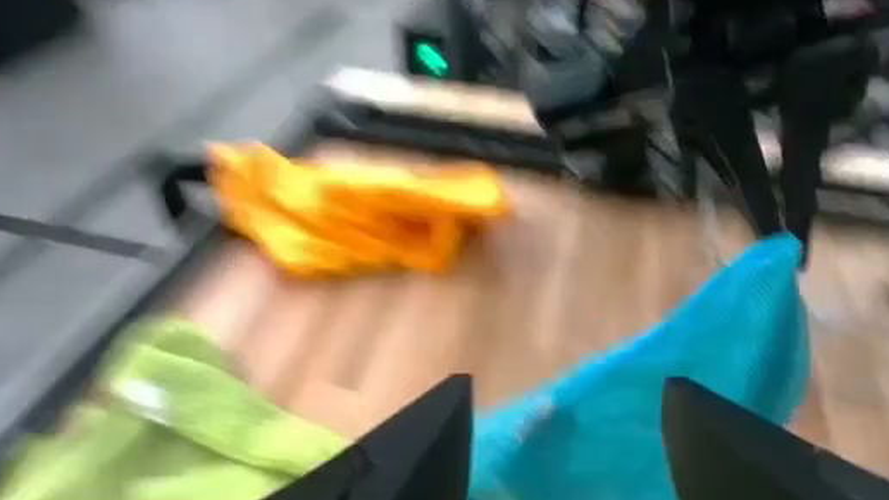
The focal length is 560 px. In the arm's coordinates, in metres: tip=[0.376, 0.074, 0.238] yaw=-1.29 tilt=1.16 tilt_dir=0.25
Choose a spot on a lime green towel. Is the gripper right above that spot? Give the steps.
Lime green towel: at (173, 440)
Going straight down, the gripper lands: below the picture
Offset right in the picture ≈ -0.220 m
Offset up in the picture ≈ 0.128 m
Picture right, in the arm's axes = (cos(yaw), sin(yaw)) = (cos(-1.29), sin(-1.29)) = (0.277, -0.961)
Picture up, in the arm's axes = (-sin(yaw), cos(yaw)) = (0.961, 0.277)
Move = offset right × picture right + offset up × picture up = -0.220 × (0.277, -0.961) + 0.128 × (0.961, 0.277) = (0.062, 0.247) m
Goal = tip + move = (0.376, 0.074) + (0.062, 0.247) = (0.438, 0.321) m
Distance to move = √(0.062² + 0.247²) = 0.255 m
Lined up (within 0.02 m)? 0.255 ≥ 0.02, so no
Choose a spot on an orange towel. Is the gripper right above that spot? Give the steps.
Orange towel: at (338, 216)
Going straight down, the gripper lands: below the picture
Offset right in the picture ≈ -0.164 m
Offset up in the picture ≈ 0.339 m
Picture right, in the arm's axes = (cos(yaw), sin(yaw)) = (cos(-1.29), sin(-1.29)) = (0.277, -0.961)
Picture up, in the arm's axes = (-sin(yaw), cos(yaw)) = (0.961, 0.277)
Move = offset right × picture right + offset up × picture up = -0.164 × (0.277, -0.961) + 0.339 × (0.961, 0.277) = (0.280, 0.252) m
Goal = tip + move = (0.376, 0.074) + (0.280, 0.252) = (0.656, 0.326) m
Distance to move = √(0.280² + 0.252²) = 0.377 m
Lined up (within 0.02 m)? 0.377 ≥ 0.02, so no
